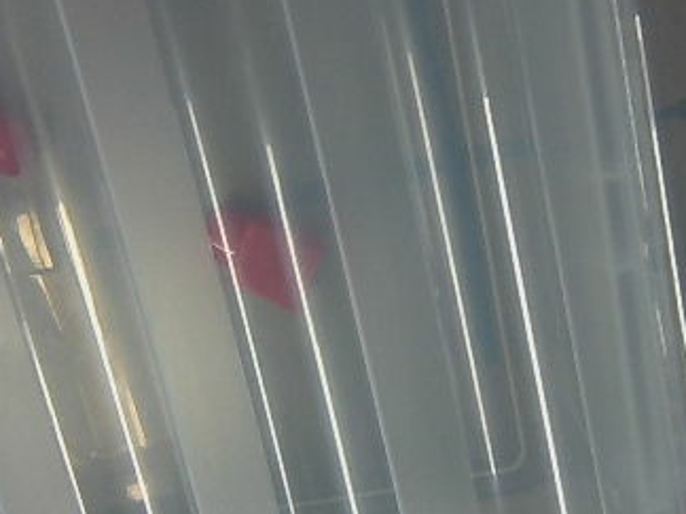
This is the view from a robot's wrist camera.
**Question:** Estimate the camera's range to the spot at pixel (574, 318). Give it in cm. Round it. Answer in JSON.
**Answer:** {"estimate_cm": 37}

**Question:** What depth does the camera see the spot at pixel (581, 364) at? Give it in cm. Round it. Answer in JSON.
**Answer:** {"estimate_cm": 38}

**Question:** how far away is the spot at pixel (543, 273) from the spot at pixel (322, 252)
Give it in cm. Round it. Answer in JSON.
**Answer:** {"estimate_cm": 8}

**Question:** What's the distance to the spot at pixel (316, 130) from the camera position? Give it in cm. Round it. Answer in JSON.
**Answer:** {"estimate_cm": 37}

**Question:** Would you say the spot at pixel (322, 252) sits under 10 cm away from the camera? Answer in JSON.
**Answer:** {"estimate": false}

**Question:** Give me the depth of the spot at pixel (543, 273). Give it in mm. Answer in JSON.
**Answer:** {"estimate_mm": 371}

